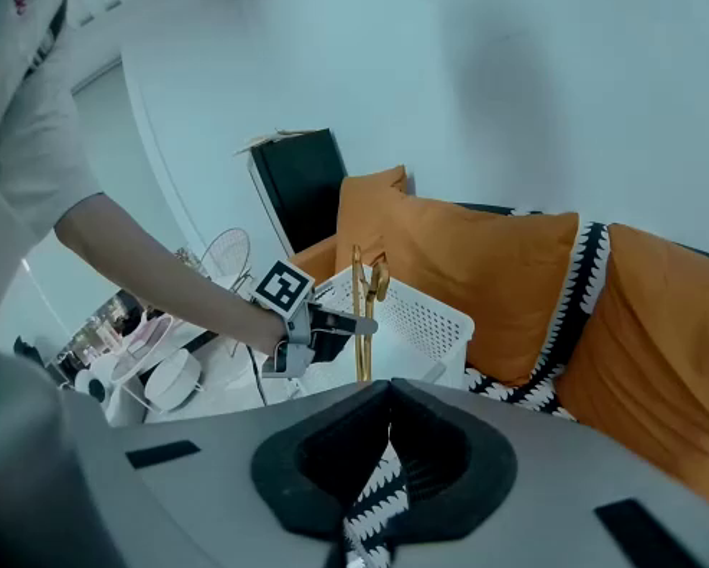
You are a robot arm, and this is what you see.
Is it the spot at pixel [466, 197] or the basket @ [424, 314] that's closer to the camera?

The basket @ [424, 314]

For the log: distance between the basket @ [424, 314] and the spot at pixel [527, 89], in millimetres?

486 millimetres

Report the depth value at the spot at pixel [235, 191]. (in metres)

1.490 metres

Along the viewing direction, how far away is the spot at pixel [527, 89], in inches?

9.0 inches

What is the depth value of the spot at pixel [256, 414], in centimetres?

7.6 centimetres

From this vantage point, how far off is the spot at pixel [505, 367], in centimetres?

36.0 centimetres

